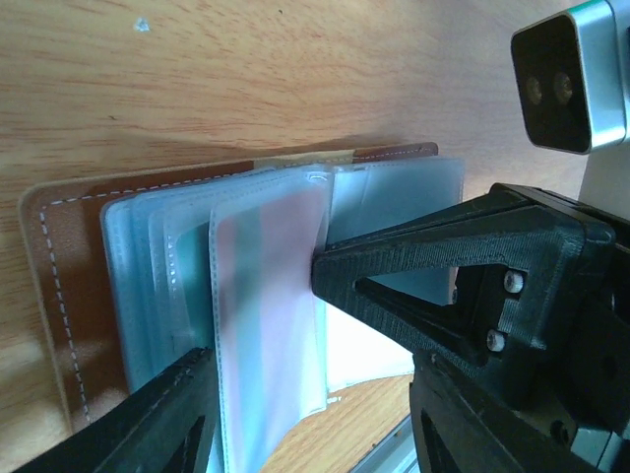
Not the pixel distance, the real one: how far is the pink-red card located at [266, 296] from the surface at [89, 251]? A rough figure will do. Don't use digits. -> five centimetres
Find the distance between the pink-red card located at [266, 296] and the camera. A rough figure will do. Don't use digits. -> eleven centimetres
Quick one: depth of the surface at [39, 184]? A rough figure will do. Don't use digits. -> eight centimetres
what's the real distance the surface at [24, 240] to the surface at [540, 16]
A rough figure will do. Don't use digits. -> thirty-two centimetres
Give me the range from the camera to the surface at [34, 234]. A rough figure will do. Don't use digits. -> eight centimetres
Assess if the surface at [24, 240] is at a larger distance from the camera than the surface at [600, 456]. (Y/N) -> N
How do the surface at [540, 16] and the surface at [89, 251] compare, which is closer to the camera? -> the surface at [89, 251]
